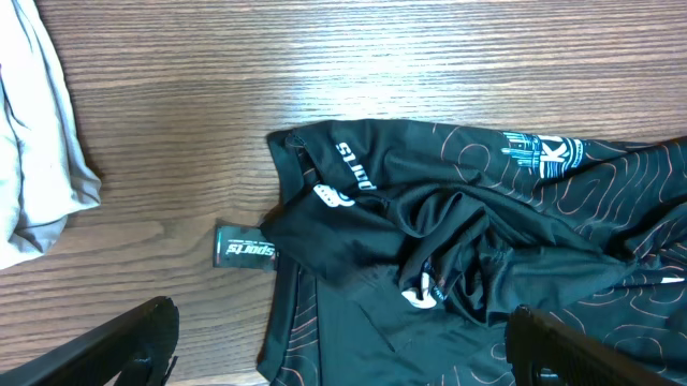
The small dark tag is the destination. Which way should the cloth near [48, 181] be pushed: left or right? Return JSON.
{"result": "right"}
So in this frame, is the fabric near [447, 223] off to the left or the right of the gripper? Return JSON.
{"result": "right"}
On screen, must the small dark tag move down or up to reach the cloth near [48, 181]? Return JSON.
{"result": "up"}
